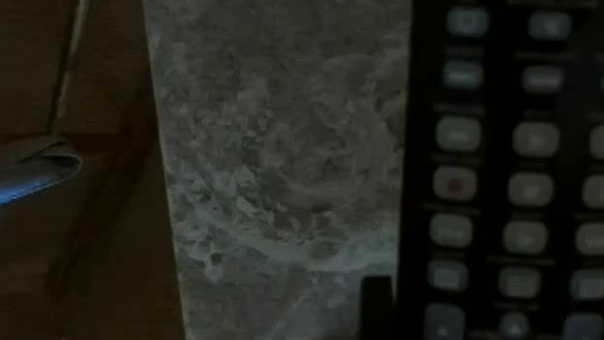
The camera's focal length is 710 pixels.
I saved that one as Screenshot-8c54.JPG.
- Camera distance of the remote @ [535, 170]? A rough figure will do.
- 0.13m.
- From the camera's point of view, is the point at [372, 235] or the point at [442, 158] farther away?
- The point at [372, 235].
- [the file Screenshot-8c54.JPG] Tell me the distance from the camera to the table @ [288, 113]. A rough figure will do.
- 0.28m.
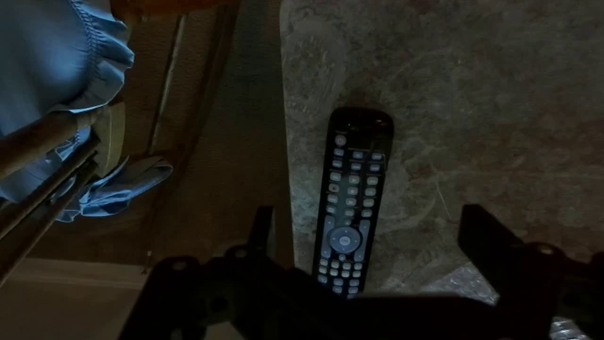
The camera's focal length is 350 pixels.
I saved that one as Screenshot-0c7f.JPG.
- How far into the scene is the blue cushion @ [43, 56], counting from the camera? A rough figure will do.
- 0.40m.
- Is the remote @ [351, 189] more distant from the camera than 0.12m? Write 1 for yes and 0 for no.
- 1
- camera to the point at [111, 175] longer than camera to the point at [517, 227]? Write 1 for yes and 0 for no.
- 1
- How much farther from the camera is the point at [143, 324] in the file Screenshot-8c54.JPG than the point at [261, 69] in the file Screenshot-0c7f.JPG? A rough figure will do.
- 0.25m.
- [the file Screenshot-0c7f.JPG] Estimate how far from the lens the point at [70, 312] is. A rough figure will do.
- 0.97m.
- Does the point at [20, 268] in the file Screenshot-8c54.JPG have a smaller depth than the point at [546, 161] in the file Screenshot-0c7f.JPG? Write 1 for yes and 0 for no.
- 0
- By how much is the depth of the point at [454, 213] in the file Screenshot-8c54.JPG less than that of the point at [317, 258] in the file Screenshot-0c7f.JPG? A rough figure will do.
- 0.16m.
